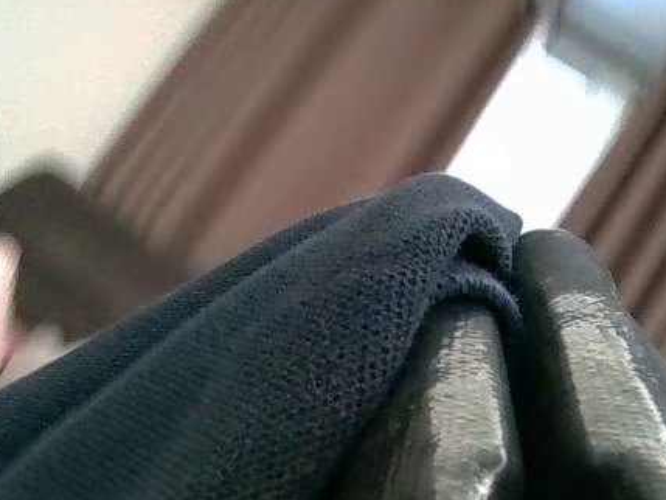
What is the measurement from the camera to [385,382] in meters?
0.060

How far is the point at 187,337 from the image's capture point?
0.079 metres

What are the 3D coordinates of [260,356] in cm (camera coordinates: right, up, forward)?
(-0.7, -1.1, 6.5)

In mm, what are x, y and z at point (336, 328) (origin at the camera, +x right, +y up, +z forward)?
(0, -8, 63)

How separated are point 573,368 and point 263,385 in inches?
1.21

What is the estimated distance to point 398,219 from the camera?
75mm

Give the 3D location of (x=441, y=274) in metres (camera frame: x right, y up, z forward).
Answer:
(0.012, -0.003, 0.069)

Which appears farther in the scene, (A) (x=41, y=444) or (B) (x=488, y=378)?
(A) (x=41, y=444)

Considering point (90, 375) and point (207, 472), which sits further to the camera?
point (90, 375)

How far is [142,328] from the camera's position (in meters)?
0.100

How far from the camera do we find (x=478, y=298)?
7.0cm

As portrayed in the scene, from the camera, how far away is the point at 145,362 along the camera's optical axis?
0.082 metres

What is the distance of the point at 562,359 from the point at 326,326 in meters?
0.024

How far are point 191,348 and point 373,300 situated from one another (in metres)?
0.025

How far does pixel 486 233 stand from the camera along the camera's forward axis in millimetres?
78

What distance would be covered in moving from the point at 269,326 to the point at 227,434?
0.013 meters

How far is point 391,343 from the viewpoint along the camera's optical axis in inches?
2.42

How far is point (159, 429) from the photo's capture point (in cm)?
7.1
